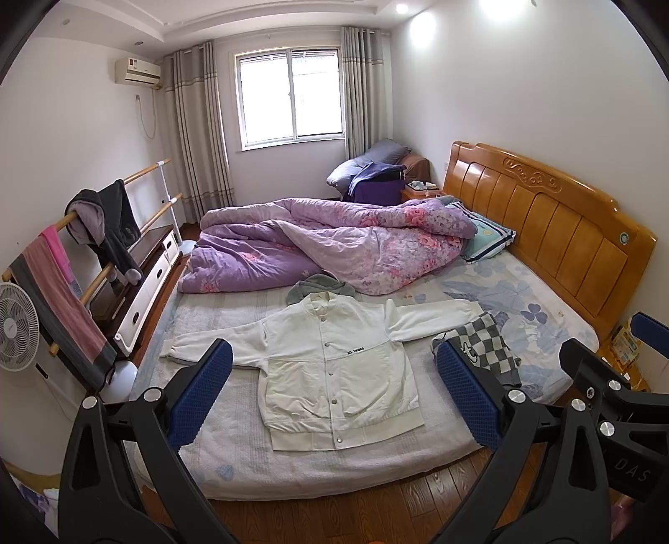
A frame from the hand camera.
So how far away from us is the spot at (158,306) in this picture? Reply in plain English. Roughly 5.9 feet.
What's the range from the camera to the spot at (480,124)? Reply in plain English. It's 4.9 feet away.
From where the camera stands, is the spot at (132,284) or the spot at (290,182) closer? Reply in plain English. Should be the spot at (132,284).
Need depth of the spot at (336,279) from the camera. Reply in plain English. 3.8 feet or so.
Estimate depth: the spot at (472,306). Reply in plain English. Maybe 3.3 feet.
What's the camera's distance to the spot at (274,163)? Reply in plain English. 10.0 feet or so.
What's the distance between the spot at (158,306) and the spot at (132,284)? Reply in plain English. Somewhere around 1.1 feet.
Please give distance of the spot at (274,163) from the spot at (290,182). Reply in plain English. My estimate is 1.1 feet.
